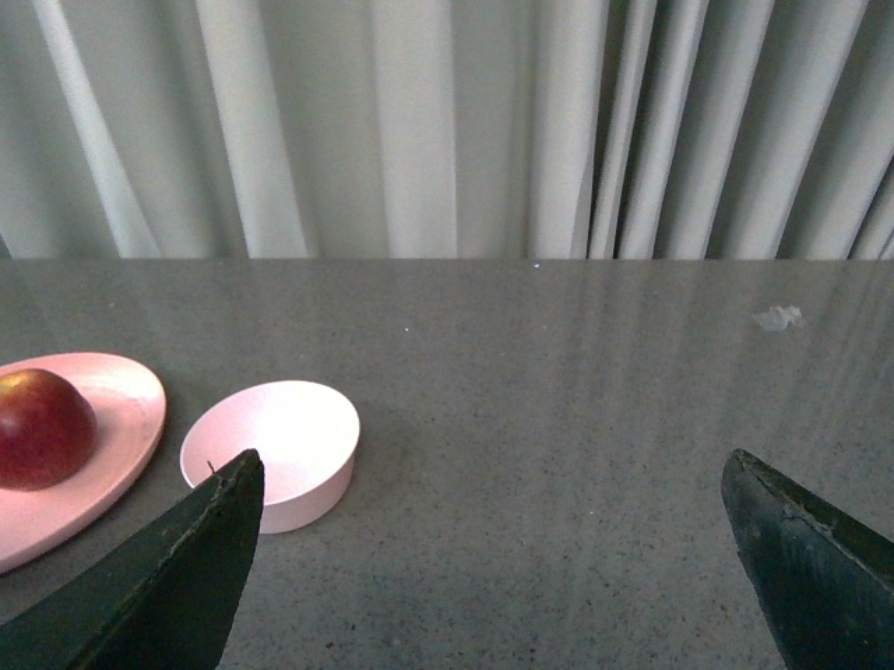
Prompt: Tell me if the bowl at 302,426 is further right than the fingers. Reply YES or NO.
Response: NO

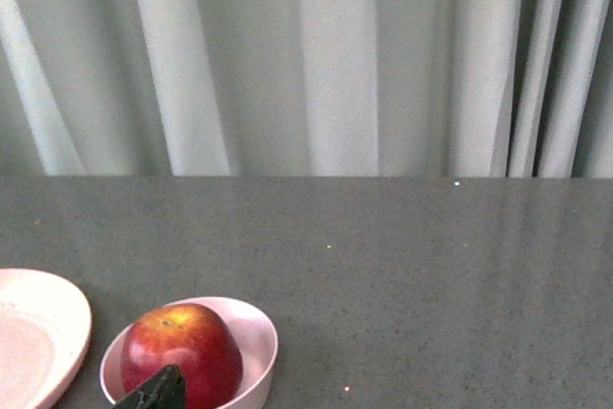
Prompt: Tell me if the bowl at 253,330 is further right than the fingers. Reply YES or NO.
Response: NO

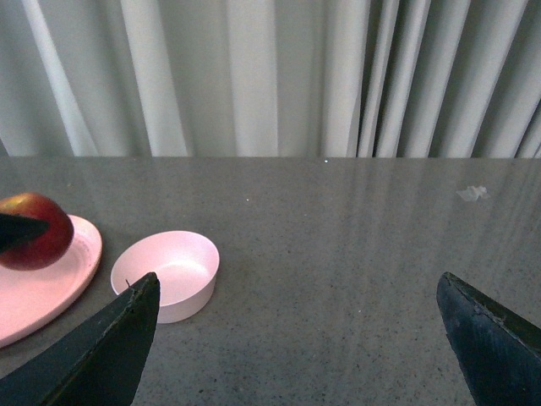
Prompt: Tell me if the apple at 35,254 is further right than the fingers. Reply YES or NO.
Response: NO

